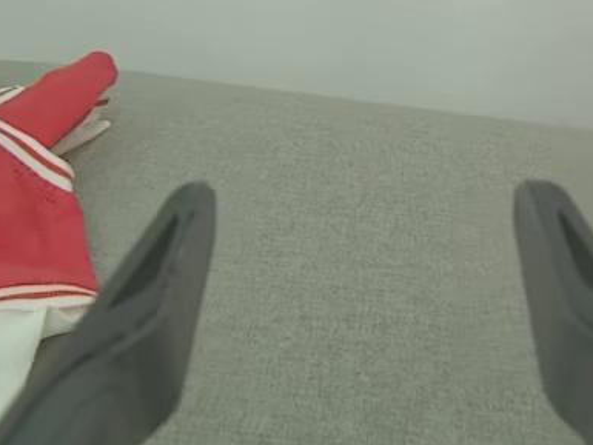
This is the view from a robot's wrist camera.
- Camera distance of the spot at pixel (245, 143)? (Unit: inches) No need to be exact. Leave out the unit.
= 15
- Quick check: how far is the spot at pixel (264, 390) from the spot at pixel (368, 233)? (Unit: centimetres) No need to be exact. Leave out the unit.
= 9
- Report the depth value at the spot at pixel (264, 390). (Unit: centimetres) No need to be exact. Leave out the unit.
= 24
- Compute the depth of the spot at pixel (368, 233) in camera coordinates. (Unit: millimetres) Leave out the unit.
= 308
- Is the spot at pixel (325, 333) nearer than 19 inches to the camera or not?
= yes
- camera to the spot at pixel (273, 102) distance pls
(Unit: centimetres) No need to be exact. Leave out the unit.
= 43
